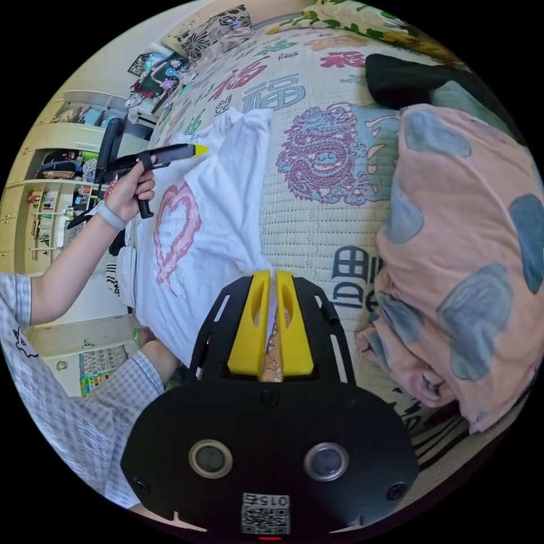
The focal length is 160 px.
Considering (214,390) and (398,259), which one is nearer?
(214,390)

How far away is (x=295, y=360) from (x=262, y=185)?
0.219 meters

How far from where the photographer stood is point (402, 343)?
0.331 feet

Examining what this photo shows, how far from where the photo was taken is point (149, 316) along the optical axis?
0.486 metres

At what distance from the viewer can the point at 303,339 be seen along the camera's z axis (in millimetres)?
70

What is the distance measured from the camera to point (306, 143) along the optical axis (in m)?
0.167

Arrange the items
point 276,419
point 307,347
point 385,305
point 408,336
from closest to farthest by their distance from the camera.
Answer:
1. point 276,419
2. point 307,347
3. point 408,336
4. point 385,305

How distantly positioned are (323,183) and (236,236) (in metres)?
0.141

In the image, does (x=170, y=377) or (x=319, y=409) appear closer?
(x=319, y=409)

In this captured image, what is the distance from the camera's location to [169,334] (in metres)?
0.385

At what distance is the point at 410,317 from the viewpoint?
97mm

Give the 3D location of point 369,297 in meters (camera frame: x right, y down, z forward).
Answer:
(0.109, 0.023, 0.153)

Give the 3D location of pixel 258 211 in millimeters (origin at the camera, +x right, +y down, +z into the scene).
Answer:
(-16, -90, 210)

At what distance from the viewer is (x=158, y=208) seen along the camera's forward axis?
1.315ft

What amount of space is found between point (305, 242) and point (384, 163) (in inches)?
5.45

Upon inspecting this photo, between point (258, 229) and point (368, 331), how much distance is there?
0.606 feet

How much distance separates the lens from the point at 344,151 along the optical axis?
147mm

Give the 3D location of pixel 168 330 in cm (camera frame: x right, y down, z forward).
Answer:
(-29.0, 15.2, 38.5)

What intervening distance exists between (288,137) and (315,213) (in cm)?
13.0

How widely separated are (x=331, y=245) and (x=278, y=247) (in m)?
0.066

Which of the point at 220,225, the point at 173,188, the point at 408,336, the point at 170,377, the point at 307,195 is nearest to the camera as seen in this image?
the point at 408,336

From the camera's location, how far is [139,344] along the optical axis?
1.516 metres

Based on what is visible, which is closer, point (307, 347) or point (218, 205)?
point (307, 347)
